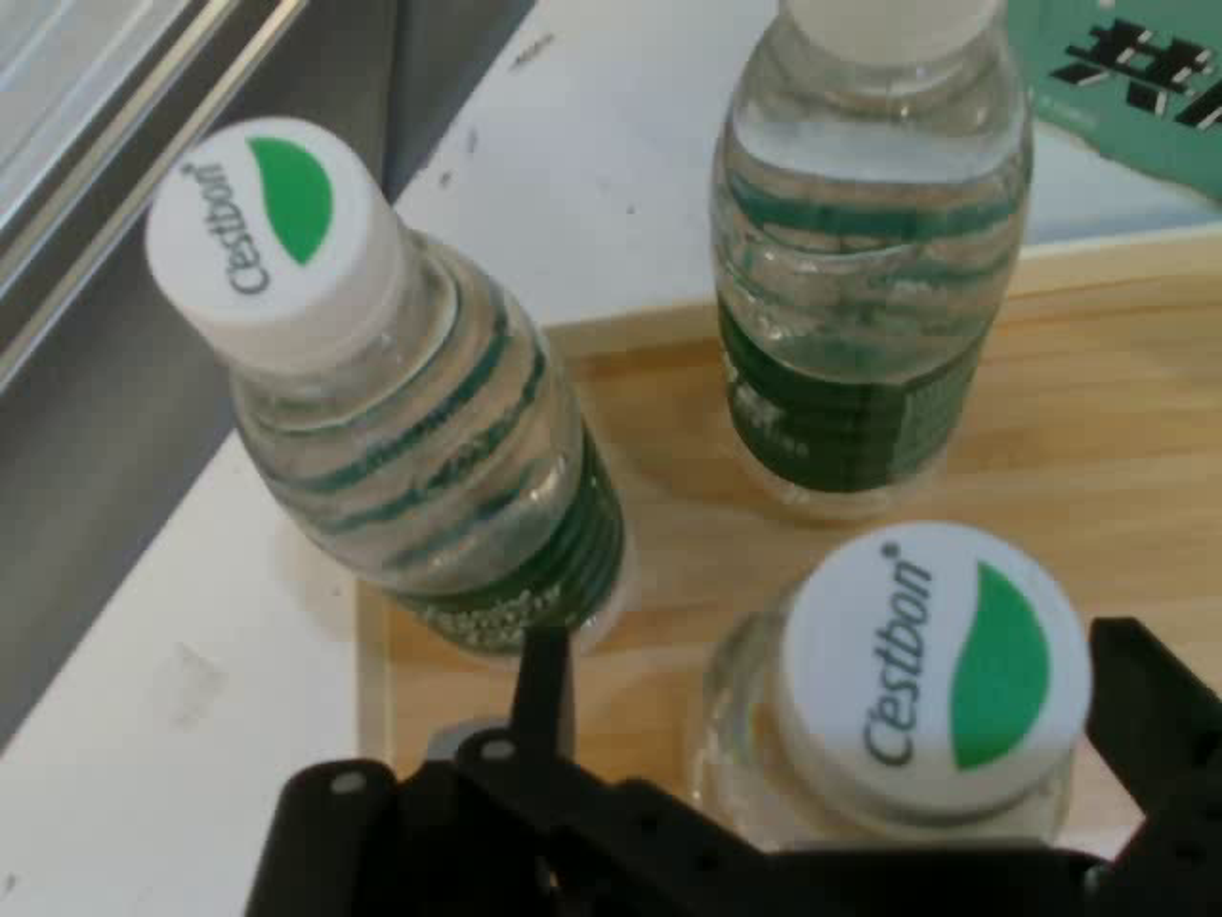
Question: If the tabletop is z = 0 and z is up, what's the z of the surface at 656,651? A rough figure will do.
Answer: 0 cm

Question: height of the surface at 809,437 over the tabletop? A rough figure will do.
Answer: 7 cm

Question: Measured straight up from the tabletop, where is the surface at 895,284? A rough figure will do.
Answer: 14 cm

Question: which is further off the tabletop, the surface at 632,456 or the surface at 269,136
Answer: the surface at 269,136

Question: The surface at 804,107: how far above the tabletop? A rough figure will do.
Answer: 17 cm

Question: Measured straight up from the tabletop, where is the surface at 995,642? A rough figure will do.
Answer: 19 cm

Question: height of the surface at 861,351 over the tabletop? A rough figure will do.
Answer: 12 cm

